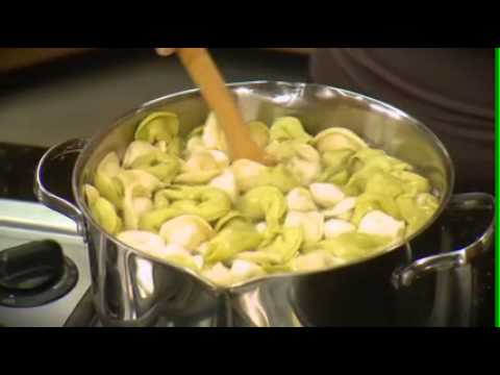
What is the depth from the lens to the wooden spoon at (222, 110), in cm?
98.4
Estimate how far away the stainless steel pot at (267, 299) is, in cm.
81.1
